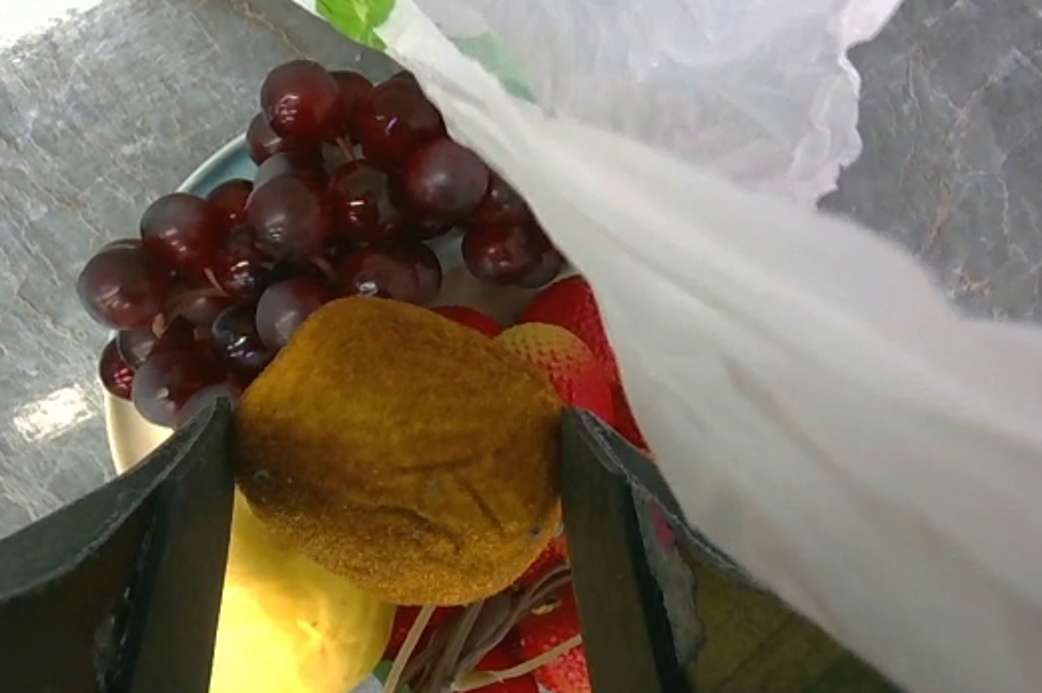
The distance between the lens and the rough orange-brown plastic fruit is 13.6 centimeters.
The rough orange-brown plastic fruit has a width of 5.8 centimeters.
